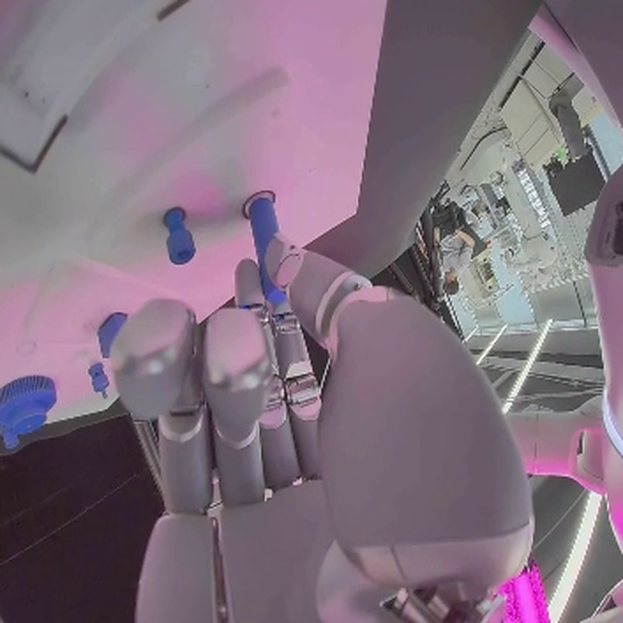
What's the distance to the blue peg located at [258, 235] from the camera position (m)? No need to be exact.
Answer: 0.13 m.
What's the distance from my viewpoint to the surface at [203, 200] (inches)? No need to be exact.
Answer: 5 in.
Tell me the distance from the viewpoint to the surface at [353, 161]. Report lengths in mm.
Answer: 171 mm.
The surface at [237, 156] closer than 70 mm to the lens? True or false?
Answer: False.
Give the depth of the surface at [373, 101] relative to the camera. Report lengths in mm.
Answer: 125 mm.
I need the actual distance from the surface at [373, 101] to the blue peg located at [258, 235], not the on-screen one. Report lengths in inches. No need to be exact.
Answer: 4 in.
